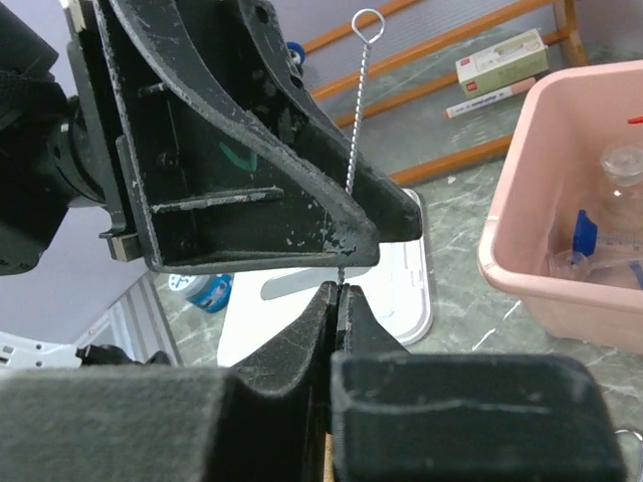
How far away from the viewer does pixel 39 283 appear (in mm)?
728

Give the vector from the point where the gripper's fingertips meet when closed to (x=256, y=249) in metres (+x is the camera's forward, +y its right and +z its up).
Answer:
(0.004, -0.030, 0.015)

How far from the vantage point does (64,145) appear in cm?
19.3

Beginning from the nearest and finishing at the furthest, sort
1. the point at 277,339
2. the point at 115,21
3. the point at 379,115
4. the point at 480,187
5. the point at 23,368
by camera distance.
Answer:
the point at 277,339, the point at 115,21, the point at 23,368, the point at 480,187, the point at 379,115

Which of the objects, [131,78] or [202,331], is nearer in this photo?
[131,78]

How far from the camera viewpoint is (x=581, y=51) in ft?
1.60

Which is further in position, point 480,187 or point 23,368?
point 480,187

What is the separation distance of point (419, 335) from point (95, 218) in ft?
1.80

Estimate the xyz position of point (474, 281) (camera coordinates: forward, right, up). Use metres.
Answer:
(0.454, 0.164, -0.043)

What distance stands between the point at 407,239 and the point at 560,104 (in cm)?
30.5

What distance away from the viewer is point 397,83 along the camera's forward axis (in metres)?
0.70

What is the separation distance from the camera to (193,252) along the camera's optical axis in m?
0.16

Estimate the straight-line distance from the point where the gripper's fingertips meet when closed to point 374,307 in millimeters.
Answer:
349

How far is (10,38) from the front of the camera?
18.8 cm

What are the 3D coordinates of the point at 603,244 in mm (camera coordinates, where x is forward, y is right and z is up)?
(381, 262, -3)

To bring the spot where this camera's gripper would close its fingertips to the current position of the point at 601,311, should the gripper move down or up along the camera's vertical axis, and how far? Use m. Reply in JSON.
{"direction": "down", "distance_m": 0.030}

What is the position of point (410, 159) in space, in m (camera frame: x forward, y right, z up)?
(0.608, 0.127, 0.116)

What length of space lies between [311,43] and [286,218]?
21.07 inches

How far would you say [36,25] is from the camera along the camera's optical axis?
0.57 meters

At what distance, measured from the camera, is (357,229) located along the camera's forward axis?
129mm

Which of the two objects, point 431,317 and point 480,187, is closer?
point 431,317

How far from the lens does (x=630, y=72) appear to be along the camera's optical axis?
1.050 feet

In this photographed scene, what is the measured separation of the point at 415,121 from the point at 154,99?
549 mm

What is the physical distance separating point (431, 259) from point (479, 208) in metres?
0.09

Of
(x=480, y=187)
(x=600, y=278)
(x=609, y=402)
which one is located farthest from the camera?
(x=480, y=187)

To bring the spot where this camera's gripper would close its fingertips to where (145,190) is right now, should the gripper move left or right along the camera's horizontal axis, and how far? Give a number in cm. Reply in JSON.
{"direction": "left", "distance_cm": 6.7}

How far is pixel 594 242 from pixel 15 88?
1.380ft
